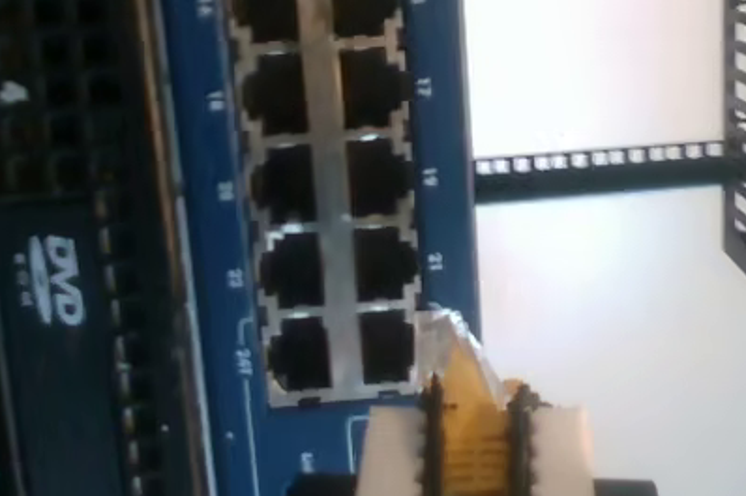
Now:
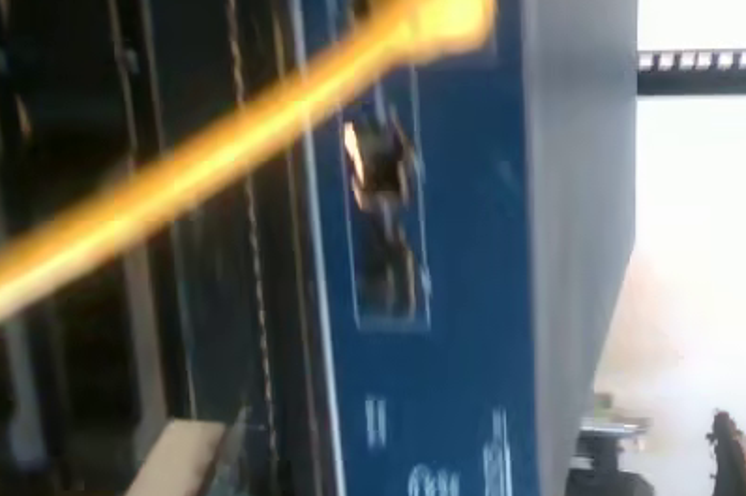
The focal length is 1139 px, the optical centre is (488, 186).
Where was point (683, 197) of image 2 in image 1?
hidden
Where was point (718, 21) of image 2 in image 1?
hidden
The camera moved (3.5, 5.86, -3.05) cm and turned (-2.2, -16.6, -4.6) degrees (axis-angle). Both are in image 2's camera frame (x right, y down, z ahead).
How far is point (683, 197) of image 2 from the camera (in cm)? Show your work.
In image 1: hidden, so can't triangulate
Depth by eye: about 92.4 cm
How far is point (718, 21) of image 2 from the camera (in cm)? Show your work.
In image 1: hidden, so can't triangulate
Depth by eye: about 85.6 cm
